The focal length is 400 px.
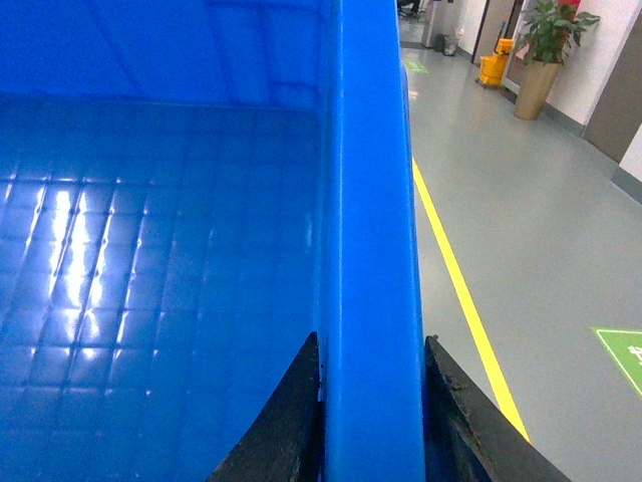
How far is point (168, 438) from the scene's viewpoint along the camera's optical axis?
20.2 centimetres

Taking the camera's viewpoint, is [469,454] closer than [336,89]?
Yes

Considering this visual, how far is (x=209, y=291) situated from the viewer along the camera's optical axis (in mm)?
231

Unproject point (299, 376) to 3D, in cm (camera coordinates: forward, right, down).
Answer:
(7.7, -0.5, 2.4)

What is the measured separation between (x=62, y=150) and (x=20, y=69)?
0.202 feet

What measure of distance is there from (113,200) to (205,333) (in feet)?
0.35

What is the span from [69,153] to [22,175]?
3.1 centimetres

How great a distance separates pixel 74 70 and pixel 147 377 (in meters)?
0.21

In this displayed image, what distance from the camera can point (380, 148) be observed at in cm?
8.7

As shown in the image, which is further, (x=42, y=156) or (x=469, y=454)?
(x=42, y=156)

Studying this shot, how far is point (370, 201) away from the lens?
0.266 feet

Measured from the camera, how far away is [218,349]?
21.8cm

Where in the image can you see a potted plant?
(547,41)

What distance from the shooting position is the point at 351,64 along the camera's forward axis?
9.9 centimetres

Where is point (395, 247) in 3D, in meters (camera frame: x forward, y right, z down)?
(0.078, 0.013, -0.001)

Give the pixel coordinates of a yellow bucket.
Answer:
[492, 68]

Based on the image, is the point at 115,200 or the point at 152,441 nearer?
the point at 152,441

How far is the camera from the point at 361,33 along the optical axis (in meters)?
0.09

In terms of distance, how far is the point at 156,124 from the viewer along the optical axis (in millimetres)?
272
